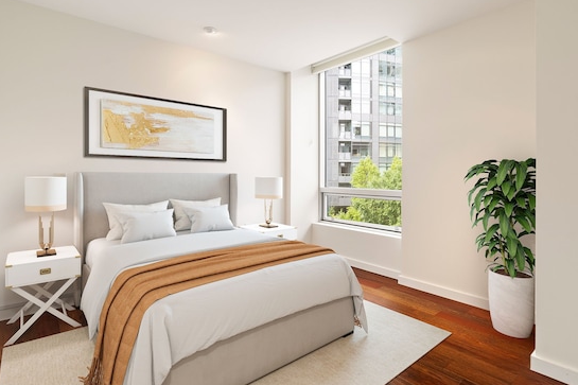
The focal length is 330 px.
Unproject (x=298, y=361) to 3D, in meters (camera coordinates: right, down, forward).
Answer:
(0.07, 1.12, 2.25)

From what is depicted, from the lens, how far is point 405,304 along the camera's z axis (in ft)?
10.5

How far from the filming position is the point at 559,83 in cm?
195

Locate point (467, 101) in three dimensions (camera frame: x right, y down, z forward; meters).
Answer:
(1.74, -0.89, 3.15)

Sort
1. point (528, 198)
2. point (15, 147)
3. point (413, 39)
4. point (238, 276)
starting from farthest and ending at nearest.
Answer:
point (413, 39), point (15, 147), point (528, 198), point (238, 276)

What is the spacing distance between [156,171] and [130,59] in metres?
1.20

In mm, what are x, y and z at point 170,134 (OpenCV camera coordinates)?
(-1343, -665, 3766)

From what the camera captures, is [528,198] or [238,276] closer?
[238,276]

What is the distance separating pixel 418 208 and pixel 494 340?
4.73 ft

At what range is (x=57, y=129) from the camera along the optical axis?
3108 millimetres

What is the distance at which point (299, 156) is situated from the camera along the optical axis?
490 centimetres

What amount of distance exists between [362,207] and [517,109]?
7.27 feet

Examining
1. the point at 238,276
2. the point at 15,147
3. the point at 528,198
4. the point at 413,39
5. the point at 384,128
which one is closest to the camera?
the point at 238,276

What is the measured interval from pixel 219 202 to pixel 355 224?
6.50ft

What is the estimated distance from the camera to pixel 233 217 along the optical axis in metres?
4.17

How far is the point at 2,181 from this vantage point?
9.42 ft

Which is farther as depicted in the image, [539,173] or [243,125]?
[243,125]

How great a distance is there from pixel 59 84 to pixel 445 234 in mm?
4005

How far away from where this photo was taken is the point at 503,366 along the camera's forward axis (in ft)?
7.17

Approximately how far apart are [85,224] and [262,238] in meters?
1.67

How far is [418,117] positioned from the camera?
11.6 feet

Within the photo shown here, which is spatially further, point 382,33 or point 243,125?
point 243,125

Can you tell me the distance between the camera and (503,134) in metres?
2.92
